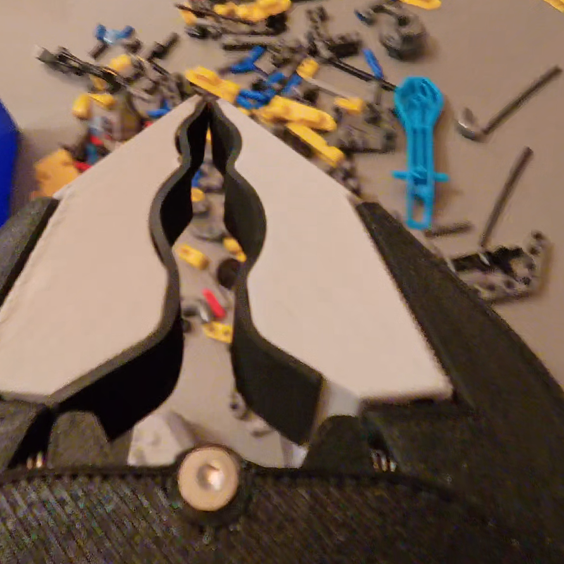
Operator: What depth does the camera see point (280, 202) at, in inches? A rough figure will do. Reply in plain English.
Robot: The camera is separated from point (280, 202) by 4 in.
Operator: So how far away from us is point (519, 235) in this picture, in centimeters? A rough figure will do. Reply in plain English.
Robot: The distance from the camera to point (519, 235) is 28 cm.
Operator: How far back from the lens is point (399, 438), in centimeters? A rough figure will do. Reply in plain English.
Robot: Measured from the camera, point (399, 438) is 7 cm away.
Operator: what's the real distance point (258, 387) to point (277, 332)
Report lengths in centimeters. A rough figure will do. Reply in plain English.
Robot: The distance separating point (258, 387) and point (277, 332) is roughly 1 cm.
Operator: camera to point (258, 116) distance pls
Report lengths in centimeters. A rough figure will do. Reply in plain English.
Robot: Point (258, 116) lies at roughly 30 cm from the camera.
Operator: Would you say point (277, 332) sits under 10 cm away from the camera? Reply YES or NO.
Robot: YES
